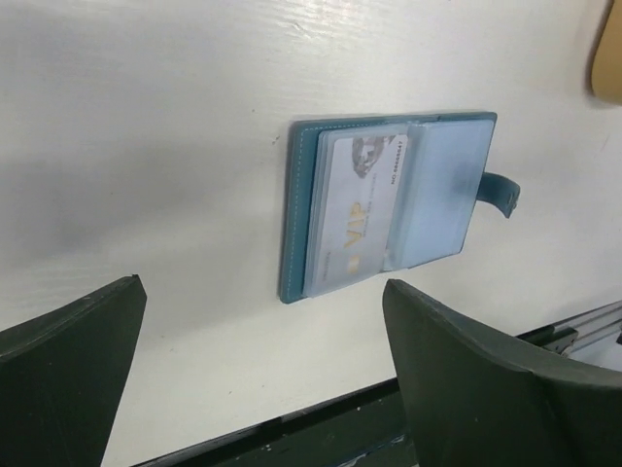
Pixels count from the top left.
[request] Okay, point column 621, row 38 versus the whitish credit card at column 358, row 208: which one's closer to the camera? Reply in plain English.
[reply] Of the two, point column 621, row 38 and the whitish credit card at column 358, row 208, the one nearest the camera is the whitish credit card at column 358, row 208.
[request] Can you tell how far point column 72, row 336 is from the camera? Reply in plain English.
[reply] The estimated depth of point column 72, row 336 from the camera is 94 mm.
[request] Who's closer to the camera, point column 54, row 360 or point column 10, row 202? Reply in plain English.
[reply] From the camera's viewpoint, the closer of point column 54, row 360 and point column 10, row 202 is point column 54, row 360.
